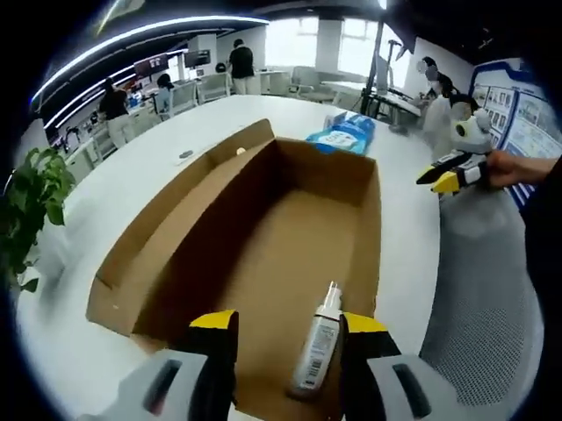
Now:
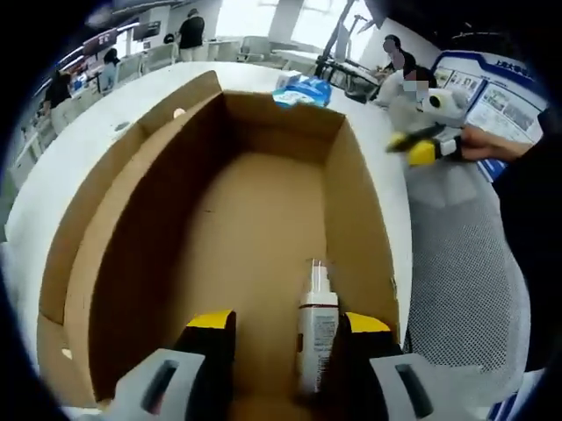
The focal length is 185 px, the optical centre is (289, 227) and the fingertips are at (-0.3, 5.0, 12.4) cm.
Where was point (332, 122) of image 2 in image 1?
[365, 167]
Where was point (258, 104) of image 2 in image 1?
[305, 151]
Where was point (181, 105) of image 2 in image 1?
[242, 145]
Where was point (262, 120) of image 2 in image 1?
[309, 163]
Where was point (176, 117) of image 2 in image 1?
[239, 155]
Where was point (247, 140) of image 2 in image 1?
[295, 180]
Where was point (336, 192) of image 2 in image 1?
[364, 227]
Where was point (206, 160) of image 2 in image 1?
[262, 195]
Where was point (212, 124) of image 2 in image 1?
[268, 164]
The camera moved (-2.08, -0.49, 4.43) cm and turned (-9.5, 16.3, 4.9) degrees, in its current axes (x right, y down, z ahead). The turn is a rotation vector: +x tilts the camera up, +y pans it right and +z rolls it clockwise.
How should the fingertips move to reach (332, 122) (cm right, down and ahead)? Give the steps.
In image 1: (365, 167)
Lens distortion: too large to triangulate
Depth ~ 19.0 cm
Right of the camera ~ 5.1 cm
Down from the camera ~ -12.5 cm
Offset = (right, down, depth) - fingertips = (5.1, -12.5, 19.0) - (-0.3, 5.0, 12.4) = (5.4, -17.5, 6.6) cm
Between the fingers? no
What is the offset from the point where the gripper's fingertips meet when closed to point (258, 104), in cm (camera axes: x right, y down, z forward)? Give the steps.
In image 1: (305, 151)
Lens distortion: too large to triangulate
Depth ~ 17.5 cm
Right of the camera ~ -3.5 cm
Down from the camera ~ -14.0 cm
Offset = (right, down, depth) - fingertips = (-3.5, -14.0, 17.5) - (-0.3, 5.0, 12.4) = (-3.2, -19.0, 5.1) cm
Between the fingers? no
